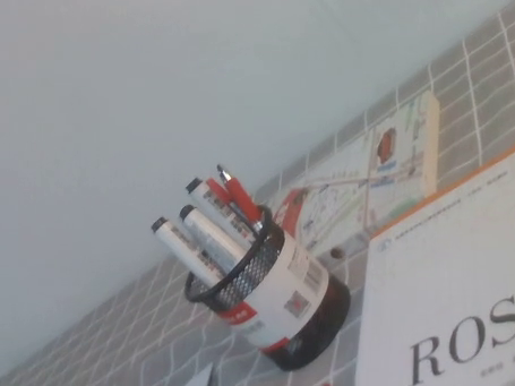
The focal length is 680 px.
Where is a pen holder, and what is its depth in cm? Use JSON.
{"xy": [272, 296], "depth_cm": 51.2}
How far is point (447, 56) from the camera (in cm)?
78.4
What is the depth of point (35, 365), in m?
1.06
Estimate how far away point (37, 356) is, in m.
1.10
